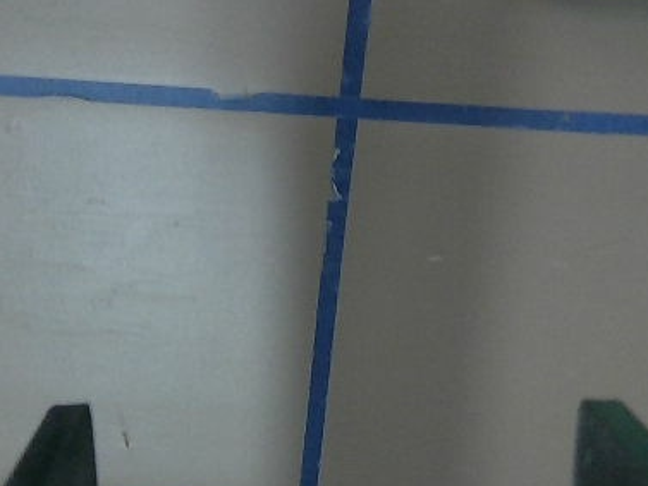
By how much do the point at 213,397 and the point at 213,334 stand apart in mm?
38

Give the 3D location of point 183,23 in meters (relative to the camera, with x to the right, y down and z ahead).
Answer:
(-0.063, -0.099, 0.358)

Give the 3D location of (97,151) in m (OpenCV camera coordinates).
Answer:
(-0.108, -0.043, 0.376)

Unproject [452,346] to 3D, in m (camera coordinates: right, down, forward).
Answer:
(0.066, 0.053, 0.420)

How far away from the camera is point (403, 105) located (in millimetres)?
375

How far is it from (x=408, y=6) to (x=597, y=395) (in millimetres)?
226

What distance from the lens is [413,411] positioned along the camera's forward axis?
43.4cm

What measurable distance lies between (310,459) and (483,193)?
0.173 meters

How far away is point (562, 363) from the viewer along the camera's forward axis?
42.5 cm

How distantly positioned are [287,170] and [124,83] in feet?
0.283

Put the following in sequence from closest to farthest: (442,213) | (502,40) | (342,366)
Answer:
(502,40)
(442,213)
(342,366)

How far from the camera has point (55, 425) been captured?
0.132 meters

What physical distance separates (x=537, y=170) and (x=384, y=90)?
83 mm

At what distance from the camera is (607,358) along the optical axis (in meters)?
0.425

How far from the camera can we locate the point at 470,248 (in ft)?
1.316

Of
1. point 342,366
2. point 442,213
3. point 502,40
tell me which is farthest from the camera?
point 342,366

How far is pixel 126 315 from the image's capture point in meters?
0.406

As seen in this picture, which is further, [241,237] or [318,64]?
[241,237]

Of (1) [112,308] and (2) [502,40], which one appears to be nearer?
(2) [502,40]

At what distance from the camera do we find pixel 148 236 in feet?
1.286

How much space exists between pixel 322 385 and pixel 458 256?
0.099 metres

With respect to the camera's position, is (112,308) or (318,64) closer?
(318,64)

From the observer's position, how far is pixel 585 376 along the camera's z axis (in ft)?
1.406
